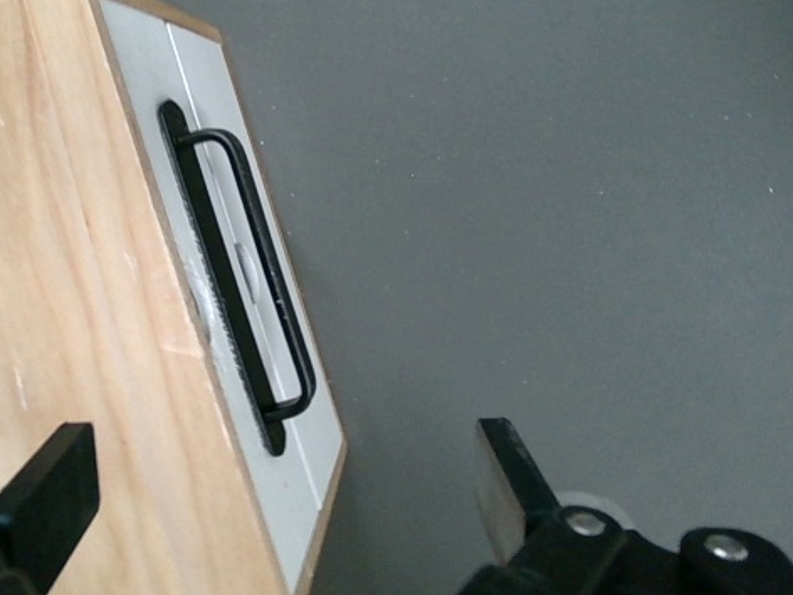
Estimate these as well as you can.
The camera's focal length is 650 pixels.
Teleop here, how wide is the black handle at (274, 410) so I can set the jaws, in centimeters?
3.7 centimeters

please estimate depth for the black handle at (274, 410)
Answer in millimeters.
363 millimeters

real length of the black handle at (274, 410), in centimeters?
16.6 centimeters

